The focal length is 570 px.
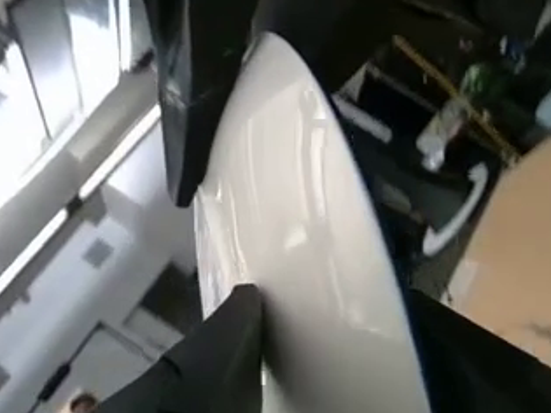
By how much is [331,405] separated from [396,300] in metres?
0.02

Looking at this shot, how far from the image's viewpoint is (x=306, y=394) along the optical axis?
0.291 ft

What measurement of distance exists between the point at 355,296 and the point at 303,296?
0.01 metres

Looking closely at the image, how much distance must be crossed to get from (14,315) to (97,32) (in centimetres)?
210.4

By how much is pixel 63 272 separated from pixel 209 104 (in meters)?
4.38

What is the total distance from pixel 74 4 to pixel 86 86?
661mm

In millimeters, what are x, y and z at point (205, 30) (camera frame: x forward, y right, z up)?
(147, -18, 45)

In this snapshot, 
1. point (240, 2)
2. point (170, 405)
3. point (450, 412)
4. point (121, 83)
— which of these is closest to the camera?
point (170, 405)

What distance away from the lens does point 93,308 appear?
4.23 m

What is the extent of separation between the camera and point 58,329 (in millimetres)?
4135

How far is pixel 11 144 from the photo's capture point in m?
3.57

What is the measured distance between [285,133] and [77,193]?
4347 mm

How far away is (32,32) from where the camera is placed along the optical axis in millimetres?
3152

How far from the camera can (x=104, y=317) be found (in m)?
4.24

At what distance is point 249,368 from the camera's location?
81mm

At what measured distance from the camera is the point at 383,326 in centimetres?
7.2

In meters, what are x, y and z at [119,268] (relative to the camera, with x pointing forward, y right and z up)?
(4.333, -1.197, -0.478)

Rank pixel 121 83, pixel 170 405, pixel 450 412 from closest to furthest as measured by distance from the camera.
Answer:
pixel 170 405
pixel 450 412
pixel 121 83

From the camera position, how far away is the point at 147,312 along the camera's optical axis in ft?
14.22

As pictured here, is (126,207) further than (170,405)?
Yes

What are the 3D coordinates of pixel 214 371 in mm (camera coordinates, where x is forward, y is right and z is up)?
(70, -8, -20)

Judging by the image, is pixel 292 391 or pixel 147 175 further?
pixel 147 175

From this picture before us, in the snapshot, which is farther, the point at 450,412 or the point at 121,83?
the point at 121,83
